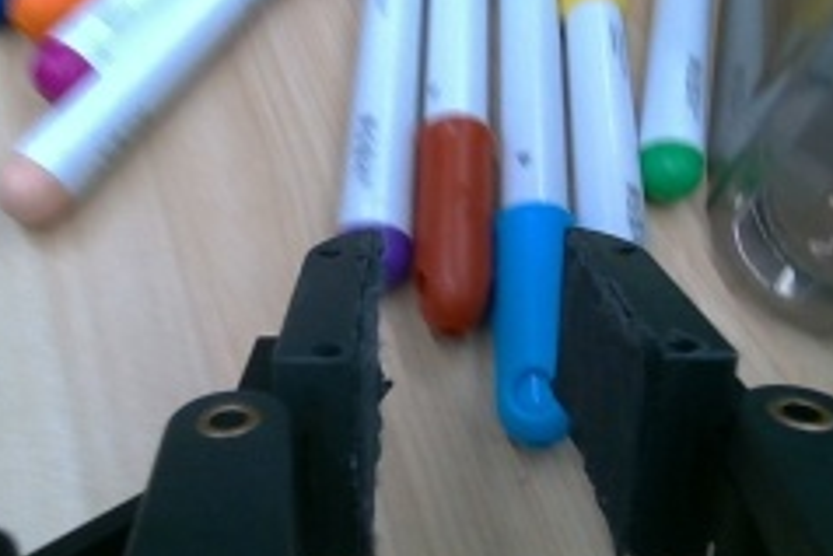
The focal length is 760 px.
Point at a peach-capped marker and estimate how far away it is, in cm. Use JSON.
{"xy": [71, 145], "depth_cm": 15.8}
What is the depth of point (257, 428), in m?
0.066
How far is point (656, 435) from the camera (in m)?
0.074
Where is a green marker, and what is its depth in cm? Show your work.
Position in the image: (673, 96)
Endpoints: (651, 10), (710, 13)
Size in the image = √((710 - 651)² + (13 - 10)²) = 59 px
True size ≈ 1.4 cm
Depth = focal length · true size / size in the image = 760 · 1.4 / 59 = 18.0 cm
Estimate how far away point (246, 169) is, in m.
0.173
